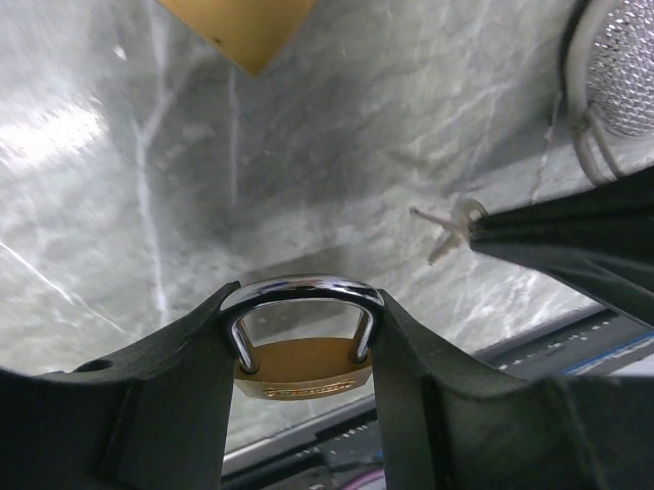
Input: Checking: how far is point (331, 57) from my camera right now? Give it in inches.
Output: 5.0 inches.
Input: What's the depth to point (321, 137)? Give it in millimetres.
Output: 143 millimetres.
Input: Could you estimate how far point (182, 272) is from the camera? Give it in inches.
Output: 6.3 inches.
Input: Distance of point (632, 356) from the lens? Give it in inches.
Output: 16.0 inches.
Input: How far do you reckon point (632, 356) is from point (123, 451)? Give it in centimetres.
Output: 49.6 centimetres.
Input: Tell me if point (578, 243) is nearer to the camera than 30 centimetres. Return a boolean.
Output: True
